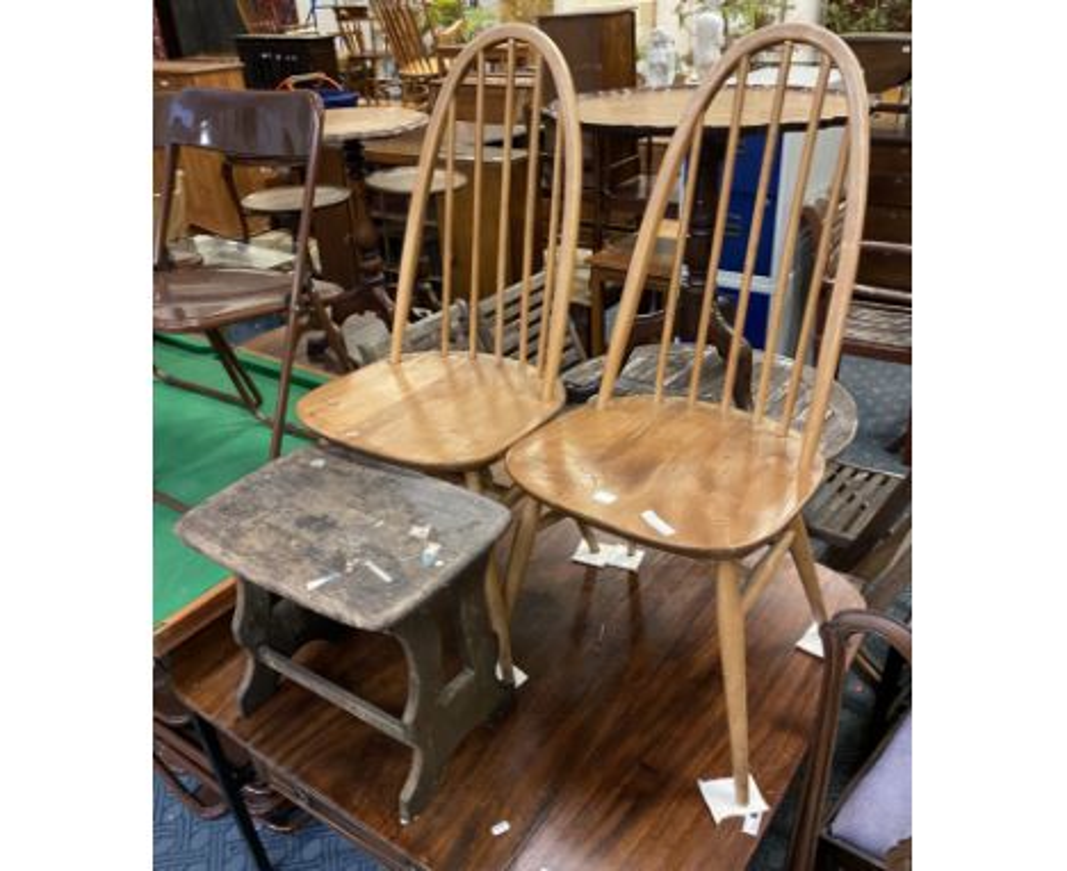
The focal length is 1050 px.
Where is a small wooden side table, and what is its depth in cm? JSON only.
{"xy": [363, 580], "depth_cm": 115.8}
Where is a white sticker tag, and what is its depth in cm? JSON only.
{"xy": [728, 799], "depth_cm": 127.3}
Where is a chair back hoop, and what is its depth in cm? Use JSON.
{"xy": [840, 192], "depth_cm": 132.8}
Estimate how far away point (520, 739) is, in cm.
136.8
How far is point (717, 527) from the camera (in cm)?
119.7
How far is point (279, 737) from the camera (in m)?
1.382
